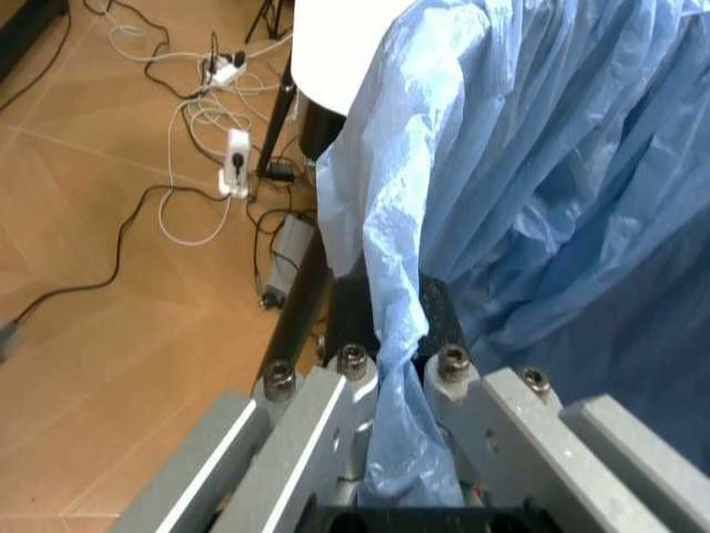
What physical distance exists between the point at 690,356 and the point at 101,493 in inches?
36.04

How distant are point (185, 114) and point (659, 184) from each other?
1480 millimetres

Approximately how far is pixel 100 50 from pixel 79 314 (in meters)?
0.908

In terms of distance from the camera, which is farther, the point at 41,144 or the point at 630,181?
the point at 41,144

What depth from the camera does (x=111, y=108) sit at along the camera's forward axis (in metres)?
1.236

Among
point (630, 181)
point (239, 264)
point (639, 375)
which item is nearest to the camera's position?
point (630, 181)

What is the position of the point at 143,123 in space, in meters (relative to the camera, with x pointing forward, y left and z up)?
(1.256, 0.728, 0.386)

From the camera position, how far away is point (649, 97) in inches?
6.04

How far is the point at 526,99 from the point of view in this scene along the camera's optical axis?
143 millimetres

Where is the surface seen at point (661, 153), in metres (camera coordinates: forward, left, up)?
(0.158, -0.137, 0.039)

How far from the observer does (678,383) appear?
180 millimetres

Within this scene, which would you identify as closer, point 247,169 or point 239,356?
point 239,356

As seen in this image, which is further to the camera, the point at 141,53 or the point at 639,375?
the point at 141,53

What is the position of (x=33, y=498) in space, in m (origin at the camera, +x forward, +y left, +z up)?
(0.684, 0.601, -0.321)

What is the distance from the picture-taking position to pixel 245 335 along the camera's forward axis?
1.014 m

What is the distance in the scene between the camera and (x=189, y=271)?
1.044 meters

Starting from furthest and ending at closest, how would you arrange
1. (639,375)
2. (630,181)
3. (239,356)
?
(239,356) > (639,375) > (630,181)

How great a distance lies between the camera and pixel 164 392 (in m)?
0.860

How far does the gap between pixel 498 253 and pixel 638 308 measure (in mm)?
72

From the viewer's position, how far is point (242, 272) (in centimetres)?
111.1

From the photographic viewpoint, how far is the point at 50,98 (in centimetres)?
116.0

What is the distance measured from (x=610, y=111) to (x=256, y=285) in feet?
3.415

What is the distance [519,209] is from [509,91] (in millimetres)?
55
